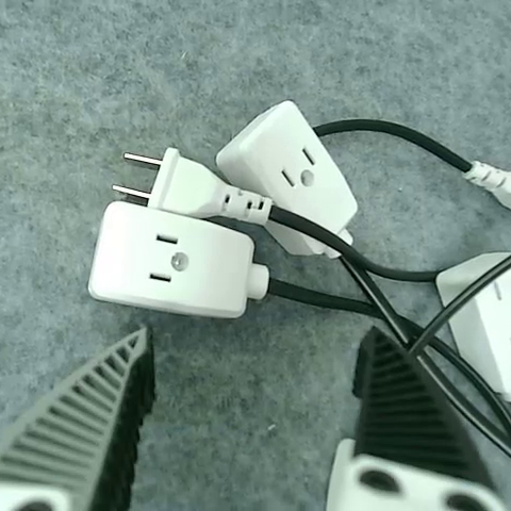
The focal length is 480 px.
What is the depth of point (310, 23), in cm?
21.3
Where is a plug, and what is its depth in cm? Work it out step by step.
Location: (160, 260)
Edge pixels: (95, 247), (267, 283)
Size in pixels = √((267 - 95)² + (283 - 247)²) = 176 px
Actual size ≈ 5.7 cm
Distance from the camera = focal length · actual size / size in pixels = 480 · 5.7 / 176 = 15.5 cm
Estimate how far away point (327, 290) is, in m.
0.184
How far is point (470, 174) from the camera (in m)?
0.207
